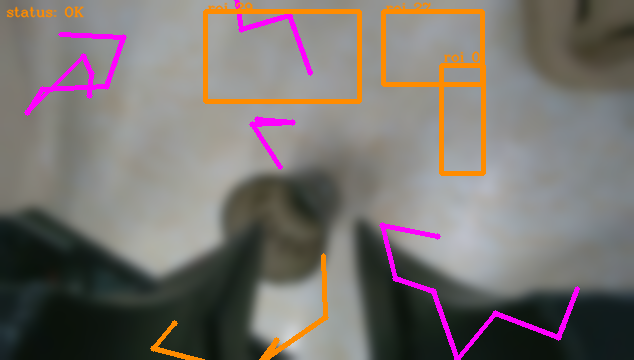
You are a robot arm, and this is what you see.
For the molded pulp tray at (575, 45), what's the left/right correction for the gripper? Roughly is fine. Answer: 159 millimeters right.
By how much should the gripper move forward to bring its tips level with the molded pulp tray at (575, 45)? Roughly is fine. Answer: Still 105 millimeters.
